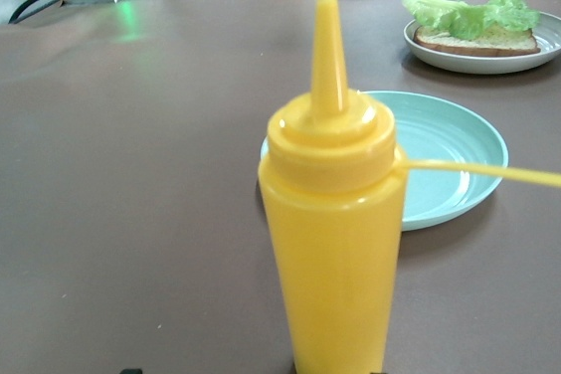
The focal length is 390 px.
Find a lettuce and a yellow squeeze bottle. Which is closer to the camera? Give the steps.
Lettuce: at (465, 20), depth ≈ 48.7 cm
Yellow squeeze bottle: at (332, 179), depth ≈ 10.2 cm
Compare the depths: 10.2 < 48.7
Closer: yellow squeeze bottle
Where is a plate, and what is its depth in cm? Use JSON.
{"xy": [555, 34], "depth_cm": 47.5}
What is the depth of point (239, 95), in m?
0.479
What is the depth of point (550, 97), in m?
0.403
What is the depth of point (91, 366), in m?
0.229
